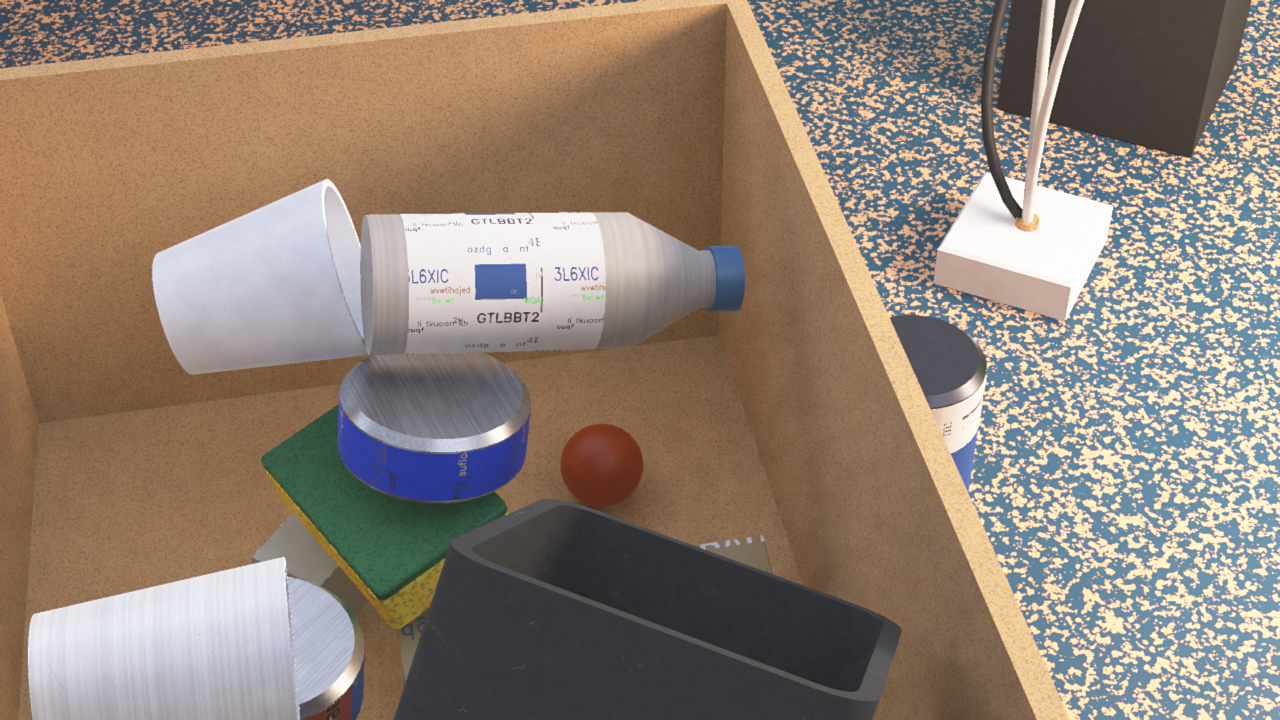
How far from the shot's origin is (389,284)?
81.0 cm

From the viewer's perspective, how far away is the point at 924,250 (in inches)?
45.51

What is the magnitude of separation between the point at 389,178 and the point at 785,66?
16.35 inches

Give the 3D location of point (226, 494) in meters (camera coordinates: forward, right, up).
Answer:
(1.000, -0.216, -0.070)

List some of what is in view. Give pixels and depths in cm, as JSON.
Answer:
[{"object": "cup", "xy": [265, 287], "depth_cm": 83.4}, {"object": "can", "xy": [433, 425], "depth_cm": 82.5}]

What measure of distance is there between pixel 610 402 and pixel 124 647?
0.408 meters

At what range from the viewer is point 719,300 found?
864 mm

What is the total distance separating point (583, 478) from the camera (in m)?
0.966

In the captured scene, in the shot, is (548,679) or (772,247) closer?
(548,679)

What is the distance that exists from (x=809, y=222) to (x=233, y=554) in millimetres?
347

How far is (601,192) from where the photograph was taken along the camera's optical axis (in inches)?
39.85

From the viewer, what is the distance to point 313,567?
35.56 inches

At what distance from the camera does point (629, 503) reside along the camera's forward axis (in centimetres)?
99.3

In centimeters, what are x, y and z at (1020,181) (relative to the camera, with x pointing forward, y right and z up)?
(115.9, 23.1, 10.8)

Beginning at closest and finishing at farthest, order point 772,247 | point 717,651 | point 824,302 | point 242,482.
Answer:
point 717,651 → point 824,302 → point 772,247 → point 242,482

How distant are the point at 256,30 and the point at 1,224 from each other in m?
0.431

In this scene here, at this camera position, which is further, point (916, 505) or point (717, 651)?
point (916, 505)

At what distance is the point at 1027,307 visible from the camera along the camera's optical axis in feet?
3.637
